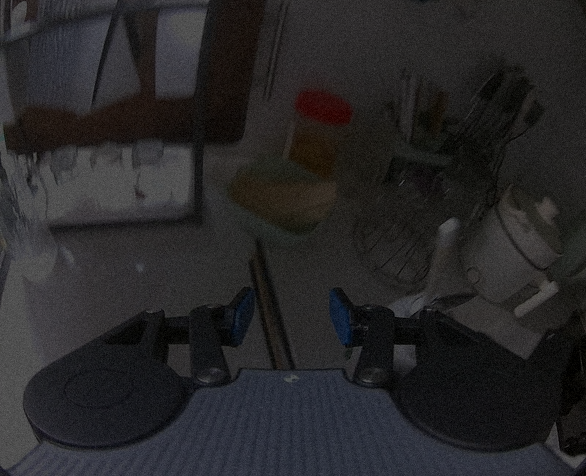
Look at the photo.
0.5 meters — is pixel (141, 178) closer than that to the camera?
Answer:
Yes.
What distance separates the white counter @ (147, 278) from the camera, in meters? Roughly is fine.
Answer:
0.31 meters.
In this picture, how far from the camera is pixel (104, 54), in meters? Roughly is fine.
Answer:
0.18 meters.
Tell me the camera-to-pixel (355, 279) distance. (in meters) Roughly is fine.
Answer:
0.40 meters.
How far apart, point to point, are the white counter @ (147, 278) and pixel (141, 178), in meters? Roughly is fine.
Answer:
0.15 meters.
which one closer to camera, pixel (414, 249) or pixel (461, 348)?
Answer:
Pixel (461, 348).
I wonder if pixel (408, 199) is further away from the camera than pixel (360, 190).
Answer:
No.
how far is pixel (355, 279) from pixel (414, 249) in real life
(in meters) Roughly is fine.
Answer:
0.15 meters.
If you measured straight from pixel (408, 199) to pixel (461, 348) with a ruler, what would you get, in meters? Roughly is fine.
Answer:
0.34 meters.
